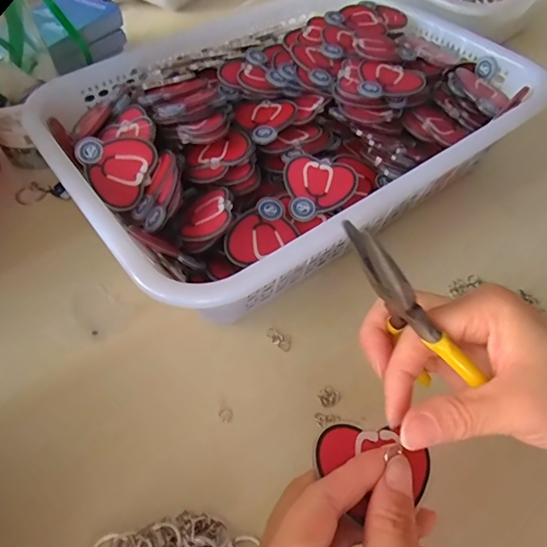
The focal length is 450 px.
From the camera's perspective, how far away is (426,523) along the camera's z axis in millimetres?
187

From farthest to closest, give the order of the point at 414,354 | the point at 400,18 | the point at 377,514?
the point at 400,18 > the point at 414,354 > the point at 377,514

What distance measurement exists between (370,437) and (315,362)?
101mm

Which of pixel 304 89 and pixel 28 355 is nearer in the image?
pixel 28 355

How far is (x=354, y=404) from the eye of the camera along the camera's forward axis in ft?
0.917

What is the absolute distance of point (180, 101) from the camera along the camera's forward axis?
34.2 cm

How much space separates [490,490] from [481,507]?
1.1 cm

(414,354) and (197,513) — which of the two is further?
(197,513)

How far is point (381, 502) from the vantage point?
0.171 metres

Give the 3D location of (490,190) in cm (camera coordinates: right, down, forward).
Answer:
(19.2, -7.3, 39.2)

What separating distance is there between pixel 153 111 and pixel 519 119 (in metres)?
0.268

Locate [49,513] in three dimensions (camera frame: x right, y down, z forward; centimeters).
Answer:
(-12.2, 13.1, 24.7)

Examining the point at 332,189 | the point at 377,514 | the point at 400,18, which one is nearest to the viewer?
the point at 377,514

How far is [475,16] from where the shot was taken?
435mm

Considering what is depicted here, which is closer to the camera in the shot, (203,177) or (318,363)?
(318,363)

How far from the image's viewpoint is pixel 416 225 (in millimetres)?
364

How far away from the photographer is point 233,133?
0.343 m

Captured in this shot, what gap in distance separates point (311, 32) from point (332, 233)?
0.751ft

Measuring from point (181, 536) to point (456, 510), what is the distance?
0.483 ft

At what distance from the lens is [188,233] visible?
30.0cm

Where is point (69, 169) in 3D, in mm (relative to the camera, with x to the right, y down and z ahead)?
(-136, -69, 305)

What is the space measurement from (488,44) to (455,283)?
213 mm

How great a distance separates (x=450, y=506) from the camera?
0.238 metres
